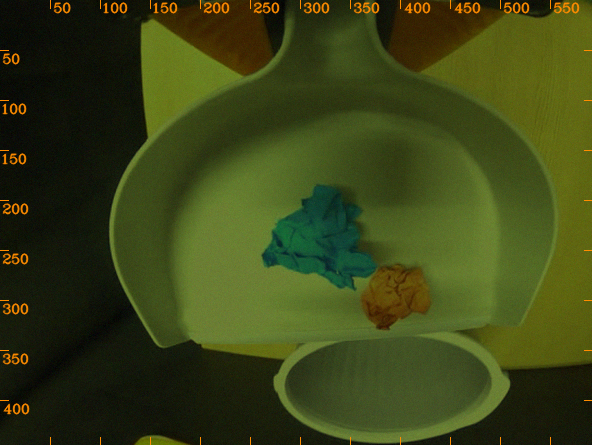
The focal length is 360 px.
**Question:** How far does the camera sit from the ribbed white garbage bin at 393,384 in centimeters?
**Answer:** The ribbed white garbage bin at 393,384 appears at a camera distance of 41.7 cm.

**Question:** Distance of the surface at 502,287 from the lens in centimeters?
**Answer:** The distance from the camera to the surface at 502,287 is 16.5 cm.

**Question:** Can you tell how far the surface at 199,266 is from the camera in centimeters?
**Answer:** The image puts the surface at 199,266 at a depth of 17.8 cm.

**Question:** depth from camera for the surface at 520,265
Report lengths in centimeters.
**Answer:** From the lens, the surface at 520,265 is about 15.2 cm away.

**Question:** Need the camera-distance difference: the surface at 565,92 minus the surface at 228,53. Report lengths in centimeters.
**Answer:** The camera's distance to the surface at 565,92 is greater than its distance to the surface at 228,53 by 21.7 cm.

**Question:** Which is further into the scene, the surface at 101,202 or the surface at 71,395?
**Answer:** Comparing the surface at 71,395 and the surface at 101,202, the more distant object is the surface at 101,202.

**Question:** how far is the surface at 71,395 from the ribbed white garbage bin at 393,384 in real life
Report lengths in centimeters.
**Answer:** The vector from the ribbed white garbage bin at 393,384 to the surface at 71,395 has a length of 56.5 cm.

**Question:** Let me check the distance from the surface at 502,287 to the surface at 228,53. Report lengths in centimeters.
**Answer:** The surface at 228,53 lies at a distance from the surface at 502,287 of about 18.4 cm.

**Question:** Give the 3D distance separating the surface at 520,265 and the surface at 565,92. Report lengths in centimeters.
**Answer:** The Euclidean distance from the surface at 520,265 to the surface at 565,92 measures 36.4 cm.

